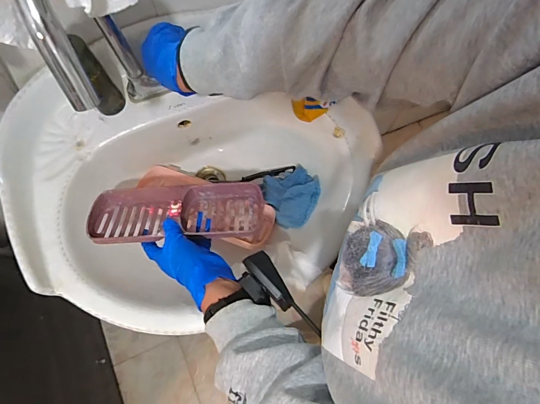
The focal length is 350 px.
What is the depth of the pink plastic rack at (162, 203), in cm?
52.6
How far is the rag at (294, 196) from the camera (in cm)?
63.6
